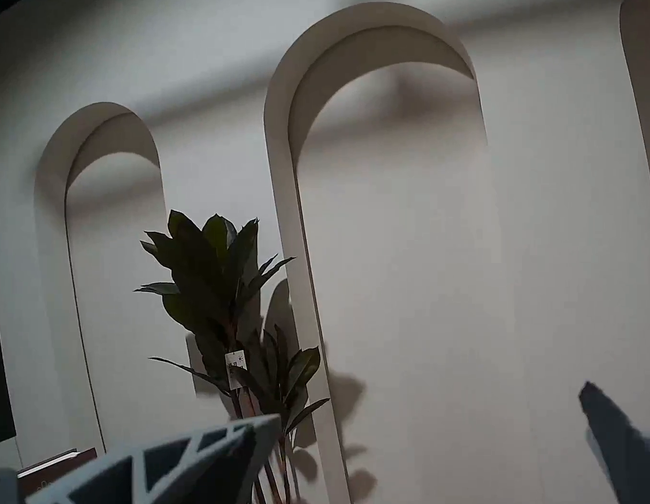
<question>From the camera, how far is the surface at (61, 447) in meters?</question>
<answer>2.23</answer>
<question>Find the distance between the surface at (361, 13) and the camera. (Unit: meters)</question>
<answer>1.76</answer>
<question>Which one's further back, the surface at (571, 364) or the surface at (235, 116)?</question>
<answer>surface at (235, 116)</answer>
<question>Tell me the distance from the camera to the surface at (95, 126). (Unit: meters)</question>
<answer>2.38</answer>
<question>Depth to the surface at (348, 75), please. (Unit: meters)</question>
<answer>1.91</answer>
